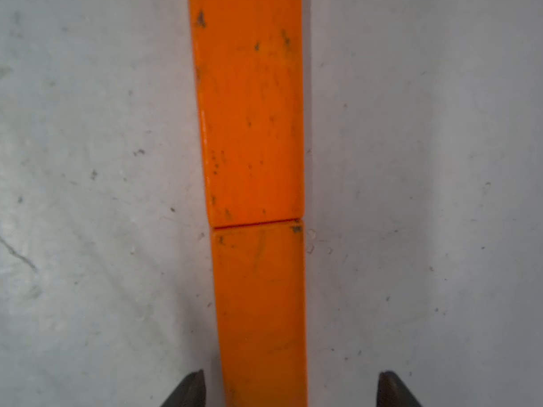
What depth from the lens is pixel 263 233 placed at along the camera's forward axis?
0.088 meters

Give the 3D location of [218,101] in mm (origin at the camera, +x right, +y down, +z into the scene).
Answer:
(-13, -24, 80)

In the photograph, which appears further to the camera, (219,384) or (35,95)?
(219,384)

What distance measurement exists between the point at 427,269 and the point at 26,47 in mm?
148

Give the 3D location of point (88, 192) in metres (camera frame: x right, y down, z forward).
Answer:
(-0.051, -0.003, 0.087)

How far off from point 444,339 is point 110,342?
0.455 ft

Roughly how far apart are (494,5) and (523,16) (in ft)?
0.050

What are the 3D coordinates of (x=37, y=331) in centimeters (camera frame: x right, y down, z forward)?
(-6.8, 3.5, 9.0)

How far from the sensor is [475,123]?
4.58 inches

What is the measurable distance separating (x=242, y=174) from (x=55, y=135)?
1.93 inches

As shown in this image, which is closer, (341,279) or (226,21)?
(226,21)

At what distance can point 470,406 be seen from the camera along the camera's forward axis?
14.8 centimetres

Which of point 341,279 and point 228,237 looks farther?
point 341,279

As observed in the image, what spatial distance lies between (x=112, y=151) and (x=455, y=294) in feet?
0.475

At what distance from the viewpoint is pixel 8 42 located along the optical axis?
0.078 m

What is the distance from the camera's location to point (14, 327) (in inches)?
3.48

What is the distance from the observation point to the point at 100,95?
84mm

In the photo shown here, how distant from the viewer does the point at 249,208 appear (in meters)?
0.086

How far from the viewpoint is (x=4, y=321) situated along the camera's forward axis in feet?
0.287

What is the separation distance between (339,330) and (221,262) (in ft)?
0.201

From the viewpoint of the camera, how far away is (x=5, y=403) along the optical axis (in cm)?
9.1
